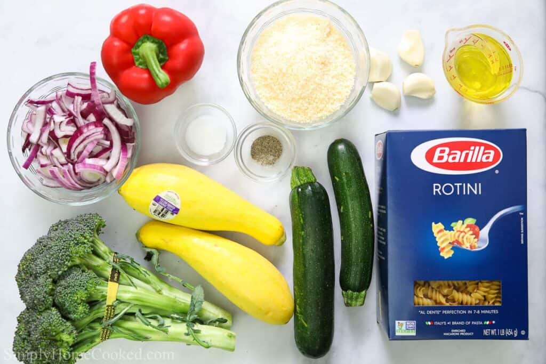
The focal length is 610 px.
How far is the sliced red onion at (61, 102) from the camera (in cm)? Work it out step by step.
Opposite edges: (58, 91), (63, 112)
Real span ≈ 2.1 cm
Span in pixels = √((63 - 58)² + (112 - 91)²) = 22 px
Depth = focal length × real span / span in pixels = 610 × 2.1 / 22 = 58.2 cm
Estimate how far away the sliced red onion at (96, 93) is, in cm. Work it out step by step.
Opposite edges: (90, 62), (100, 119)
Real span ≈ 5.4 cm
Span in pixels = √((100 - 90)² + (119 - 62)²) = 58 px
Depth = focal length × real span / span in pixels = 610 × 5.4 / 58 = 56.8 cm
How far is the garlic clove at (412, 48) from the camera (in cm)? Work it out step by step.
Opposite edges: (411, 29), (411, 66)
Real span ≈ 3.8 cm
Span in pixels = 66 - 29 = 37 px
Depth = focal length × real span / span in pixels = 610 × 3.8 / 37 = 62.6 cm
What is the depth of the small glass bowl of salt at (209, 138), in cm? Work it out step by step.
Opposite edges: (204, 102), (204, 166)
Real span ≈ 6.5 cm
Span in pixels = 166 - 102 = 64 px
Depth = focal length × real span / span in pixels = 610 × 6.5 / 64 = 62.0 cm
